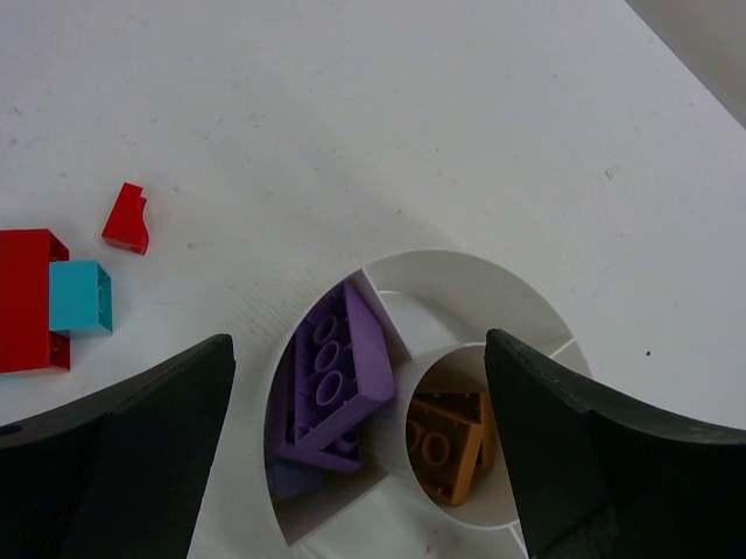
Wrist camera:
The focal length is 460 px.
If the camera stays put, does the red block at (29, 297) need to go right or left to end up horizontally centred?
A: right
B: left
A: right
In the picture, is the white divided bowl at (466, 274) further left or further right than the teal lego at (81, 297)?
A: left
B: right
B: right
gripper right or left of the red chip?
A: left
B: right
B: right
